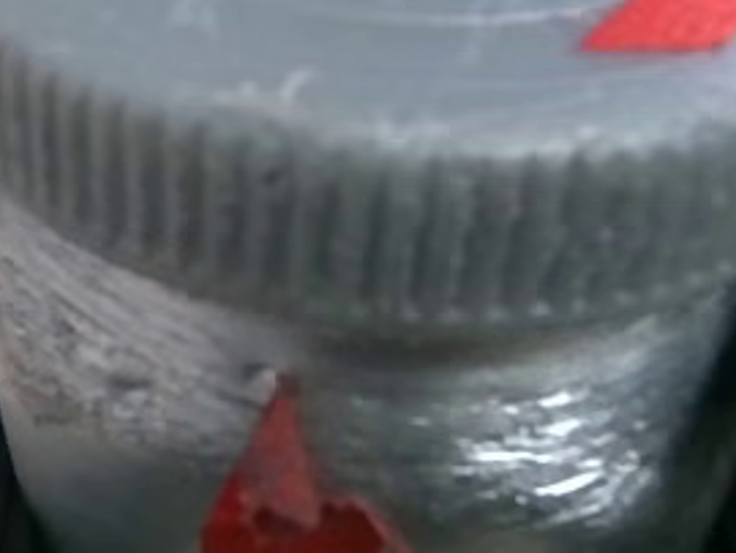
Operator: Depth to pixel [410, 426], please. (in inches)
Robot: 2.1 inches.
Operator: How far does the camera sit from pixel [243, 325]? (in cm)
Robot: 5.1 centimeters.
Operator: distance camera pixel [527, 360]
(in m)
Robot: 0.053 meters.
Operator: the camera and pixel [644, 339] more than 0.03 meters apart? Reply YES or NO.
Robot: YES.
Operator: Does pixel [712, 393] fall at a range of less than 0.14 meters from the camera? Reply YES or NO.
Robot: YES.
